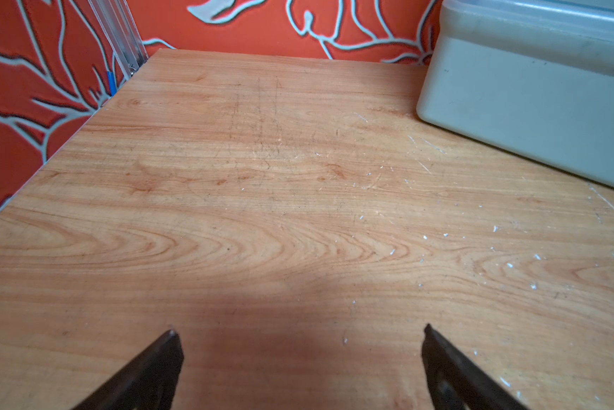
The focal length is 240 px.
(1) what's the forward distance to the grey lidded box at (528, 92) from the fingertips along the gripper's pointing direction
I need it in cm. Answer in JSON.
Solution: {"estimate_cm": 18.0}
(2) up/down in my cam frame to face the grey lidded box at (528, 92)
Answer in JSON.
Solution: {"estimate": "up"}
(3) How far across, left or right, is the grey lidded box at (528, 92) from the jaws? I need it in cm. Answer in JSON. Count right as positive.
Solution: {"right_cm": 21.5}
